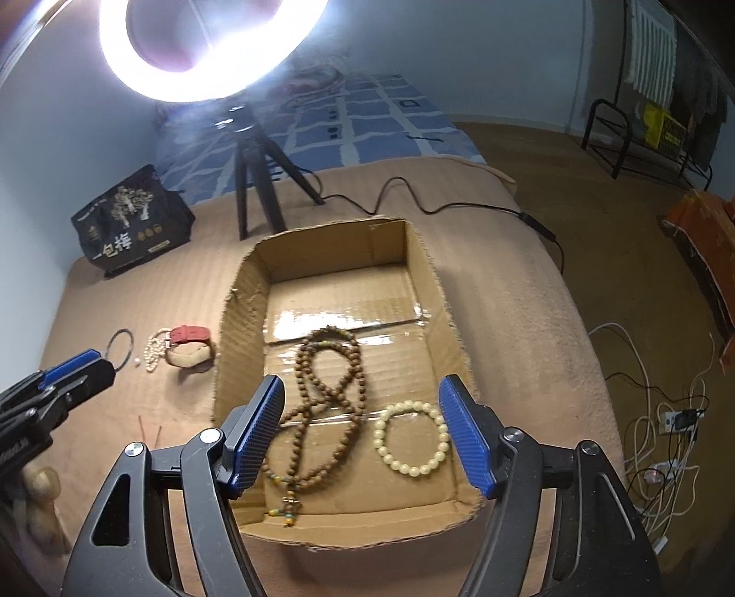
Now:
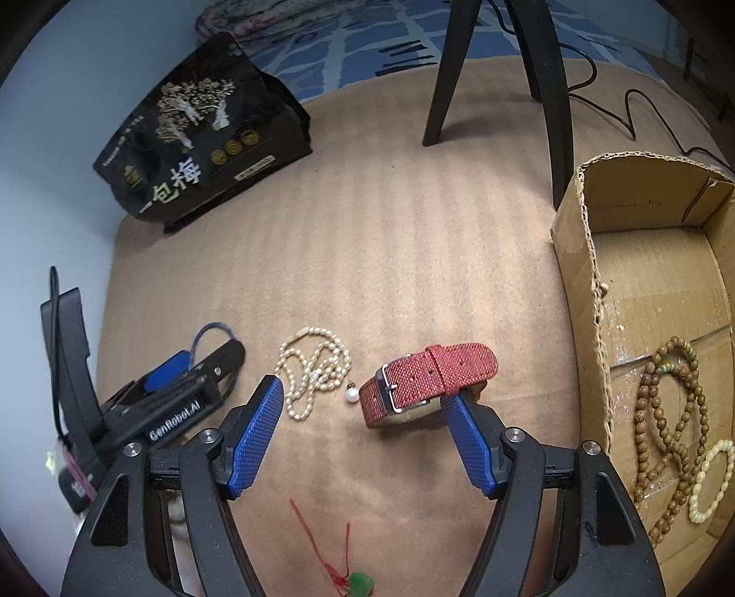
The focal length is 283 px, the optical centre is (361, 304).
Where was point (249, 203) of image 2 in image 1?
[153, 267]
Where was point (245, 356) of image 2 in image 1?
[134, 346]
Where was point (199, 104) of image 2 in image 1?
[135, 202]
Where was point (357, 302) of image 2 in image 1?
[184, 317]
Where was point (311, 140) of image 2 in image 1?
[191, 233]
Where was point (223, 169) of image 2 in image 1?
[143, 243]
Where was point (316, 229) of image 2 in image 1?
[178, 284]
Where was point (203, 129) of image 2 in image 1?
[135, 217]
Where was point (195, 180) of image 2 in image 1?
[128, 247]
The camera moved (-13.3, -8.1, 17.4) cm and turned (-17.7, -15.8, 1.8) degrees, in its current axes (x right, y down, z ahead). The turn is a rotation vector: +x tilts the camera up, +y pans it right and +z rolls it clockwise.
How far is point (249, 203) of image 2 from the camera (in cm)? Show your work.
In image 1: (153, 267)
Lens distortion: too large to triangulate
Depth: about 25.4 cm
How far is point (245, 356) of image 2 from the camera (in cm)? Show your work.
In image 1: (134, 346)
Lens distortion: too large to triangulate
Depth: about 20.0 cm
